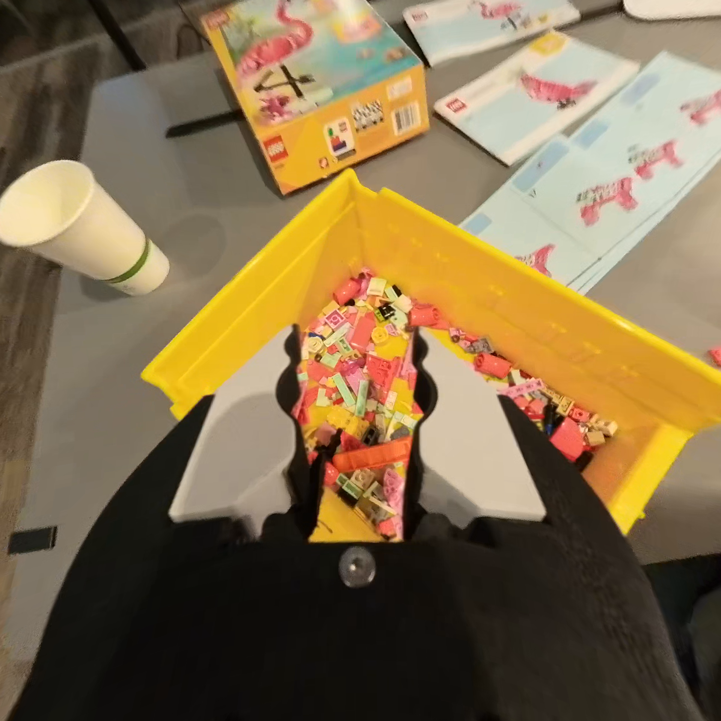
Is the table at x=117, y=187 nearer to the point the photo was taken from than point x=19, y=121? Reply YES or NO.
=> YES.
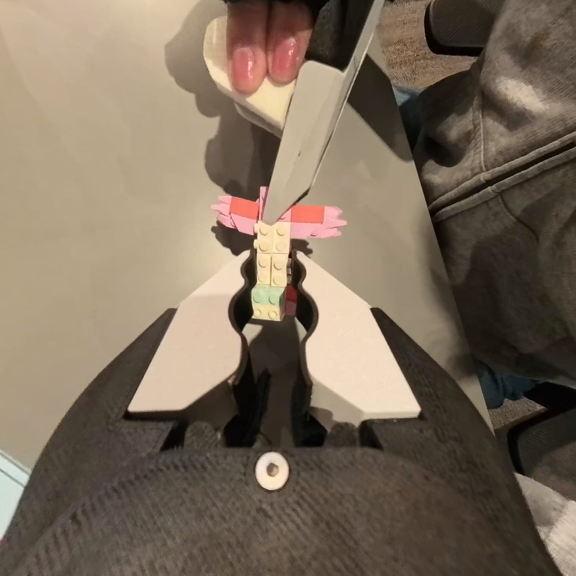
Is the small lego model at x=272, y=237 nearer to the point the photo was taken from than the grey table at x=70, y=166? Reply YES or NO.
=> YES.
